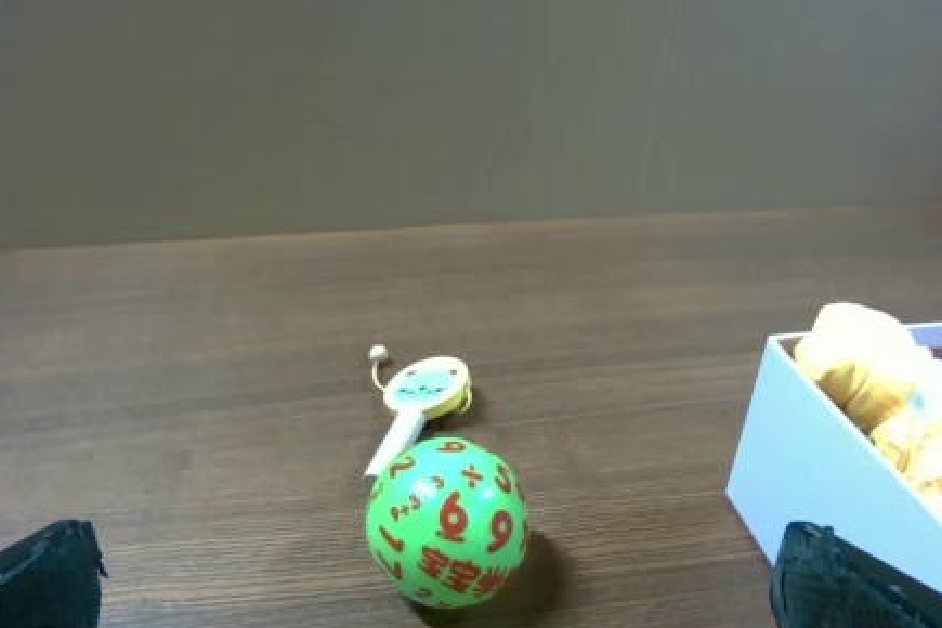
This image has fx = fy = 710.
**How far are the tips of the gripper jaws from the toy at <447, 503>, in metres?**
0.167 m.

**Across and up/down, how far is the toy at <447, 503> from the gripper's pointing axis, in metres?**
0.002 m to the right / 0.106 m down.

